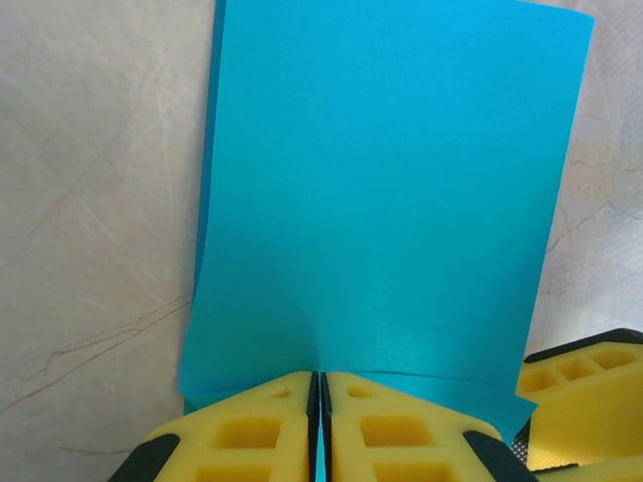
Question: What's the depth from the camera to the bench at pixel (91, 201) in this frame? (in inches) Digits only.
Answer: 2.3

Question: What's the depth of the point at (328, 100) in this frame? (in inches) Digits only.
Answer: 3.0

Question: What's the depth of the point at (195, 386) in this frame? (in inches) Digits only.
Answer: 3.0

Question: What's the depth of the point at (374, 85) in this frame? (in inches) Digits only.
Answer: 3.2

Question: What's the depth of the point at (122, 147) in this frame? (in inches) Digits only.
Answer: 2.4

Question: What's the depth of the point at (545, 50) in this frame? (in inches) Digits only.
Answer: 4.2

